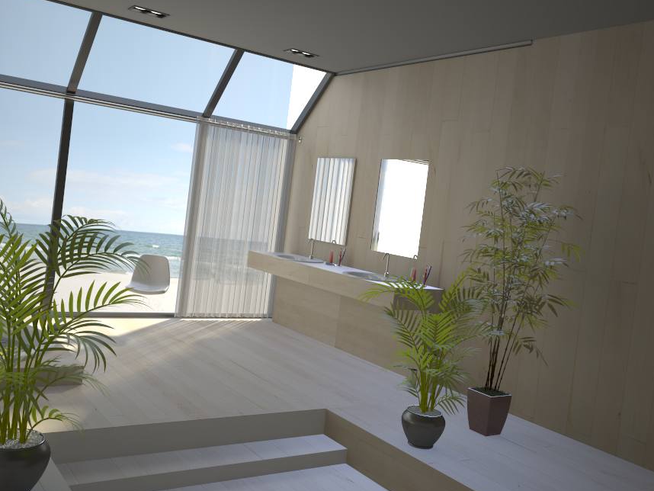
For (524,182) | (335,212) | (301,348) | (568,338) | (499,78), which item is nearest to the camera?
(524,182)

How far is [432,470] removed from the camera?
372 cm

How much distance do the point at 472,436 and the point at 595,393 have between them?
0.86m

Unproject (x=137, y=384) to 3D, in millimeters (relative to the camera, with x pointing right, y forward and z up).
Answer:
(-1274, 4554, -934)

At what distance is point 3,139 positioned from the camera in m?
15.2

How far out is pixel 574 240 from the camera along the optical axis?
463 centimetres

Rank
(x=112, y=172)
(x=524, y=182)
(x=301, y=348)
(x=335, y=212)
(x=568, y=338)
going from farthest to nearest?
(x=112, y=172) → (x=335, y=212) → (x=301, y=348) → (x=568, y=338) → (x=524, y=182)

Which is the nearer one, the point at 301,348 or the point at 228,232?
the point at 301,348

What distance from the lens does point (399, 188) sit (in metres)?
6.14

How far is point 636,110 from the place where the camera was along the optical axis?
432cm

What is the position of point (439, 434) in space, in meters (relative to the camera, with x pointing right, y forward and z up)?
(0.65, 3.96, -1.10)

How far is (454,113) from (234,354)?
2750 mm

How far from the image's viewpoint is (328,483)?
3.99 m

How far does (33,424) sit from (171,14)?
11.1 feet

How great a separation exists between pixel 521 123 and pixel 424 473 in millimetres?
2680

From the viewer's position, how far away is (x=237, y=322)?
725cm

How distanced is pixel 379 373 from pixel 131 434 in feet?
8.16

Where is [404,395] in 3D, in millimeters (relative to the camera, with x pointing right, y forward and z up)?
(581, 5127, -1125)

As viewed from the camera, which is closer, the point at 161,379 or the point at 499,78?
the point at 161,379

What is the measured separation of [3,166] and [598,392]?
1444 centimetres

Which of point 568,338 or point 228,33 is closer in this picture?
point 568,338

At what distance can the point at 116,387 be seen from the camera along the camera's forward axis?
14.5 feet

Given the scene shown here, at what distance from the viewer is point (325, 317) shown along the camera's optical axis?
671 cm
